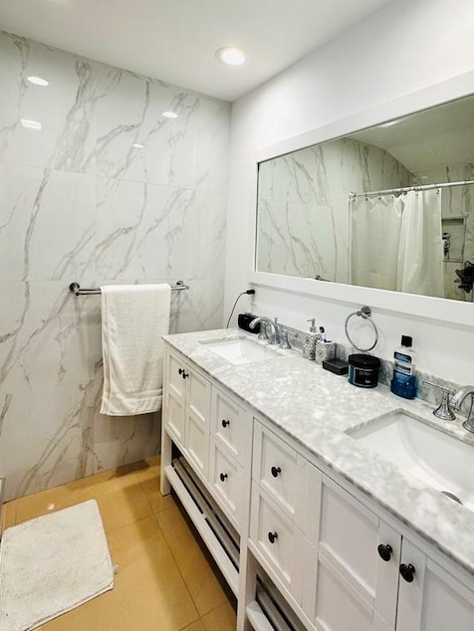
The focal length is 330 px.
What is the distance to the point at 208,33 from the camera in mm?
1456

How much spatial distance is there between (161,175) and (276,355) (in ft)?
4.36

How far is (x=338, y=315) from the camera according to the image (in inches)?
61.4

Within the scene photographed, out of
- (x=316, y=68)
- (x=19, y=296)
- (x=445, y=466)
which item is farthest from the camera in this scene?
(x=19, y=296)

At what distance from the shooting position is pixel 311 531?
0.98m

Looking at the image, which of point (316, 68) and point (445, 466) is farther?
point (316, 68)

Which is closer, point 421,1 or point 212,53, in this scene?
point 421,1

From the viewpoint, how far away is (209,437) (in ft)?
4.98

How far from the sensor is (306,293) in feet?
5.59

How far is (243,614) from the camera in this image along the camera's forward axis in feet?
4.34

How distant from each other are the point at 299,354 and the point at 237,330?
0.55 meters

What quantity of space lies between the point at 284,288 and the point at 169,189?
3.26 ft

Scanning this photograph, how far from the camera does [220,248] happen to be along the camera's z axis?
7.84 feet

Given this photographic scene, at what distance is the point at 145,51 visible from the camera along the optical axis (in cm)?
165

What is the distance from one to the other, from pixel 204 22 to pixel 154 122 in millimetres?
720

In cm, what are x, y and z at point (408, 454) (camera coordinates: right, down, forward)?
(58, 45, 112)

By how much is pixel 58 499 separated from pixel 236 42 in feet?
8.55

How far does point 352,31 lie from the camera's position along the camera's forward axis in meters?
1.30

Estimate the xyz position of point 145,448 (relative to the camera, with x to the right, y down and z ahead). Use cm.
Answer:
(-58, 84, 238)

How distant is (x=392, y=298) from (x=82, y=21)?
1.88 meters

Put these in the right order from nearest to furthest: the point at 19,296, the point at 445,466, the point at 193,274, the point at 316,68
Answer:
the point at 445,466 → the point at 316,68 → the point at 19,296 → the point at 193,274

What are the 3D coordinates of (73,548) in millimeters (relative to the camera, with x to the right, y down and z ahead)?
(-735, 1048, 1759)
